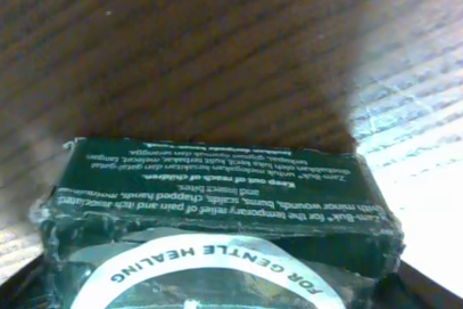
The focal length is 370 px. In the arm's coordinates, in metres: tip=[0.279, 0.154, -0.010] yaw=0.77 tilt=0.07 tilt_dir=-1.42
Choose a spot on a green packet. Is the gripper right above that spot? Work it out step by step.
Green packet: at (226, 242)
Where the gripper would land: (196, 255)
Offset right in the picture ≈ 0.006 m
Offset up in the picture ≈ 0.030 m
Picture right, in the arm's axes = (cos(yaw), sin(yaw)) = (cos(0.77), sin(0.77)) = (0.718, 0.696)
Picture up, in the arm's axes = (-sin(yaw), cos(yaw)) = (-0.696, 0.718)
Move = offset right * picture right + offset up * picture up = 0.006 * (0.718, 0.696) + 0.030 * (-0.696, 0.718) = (-0.017, 0.026) m
Goal = tip + move = (0.279, 0.154) + (-0.017, 0.026) = (0.262, 0.180) m
Length of the move = sqrt((-0.017)^2 + 0.026^2) = 0.031 m
Lined up (within 0.02 m)? 0.031 >= 0.02, so no
